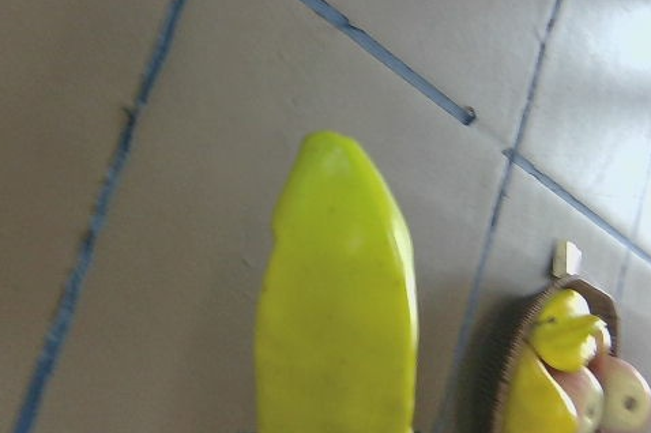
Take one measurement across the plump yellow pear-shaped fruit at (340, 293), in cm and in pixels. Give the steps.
Physical size ~ 3.4 cm
Edge pixels: (262, 293), (414, 293)
Size in pixels = 414 - 262 = 152 px
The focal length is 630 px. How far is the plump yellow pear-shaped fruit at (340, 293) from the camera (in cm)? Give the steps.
Distance = focal length * physical size / size in pixels = 630 * 3.4 / 152 = 14.1 cm
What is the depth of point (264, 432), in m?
0.150
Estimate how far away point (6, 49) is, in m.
0.274
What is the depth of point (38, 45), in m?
0.284
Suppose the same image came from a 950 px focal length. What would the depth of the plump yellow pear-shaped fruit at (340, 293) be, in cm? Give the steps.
Distance = focal length * physical size / size in pixels = 950 * 3.4 / 152 = 21.2 cm
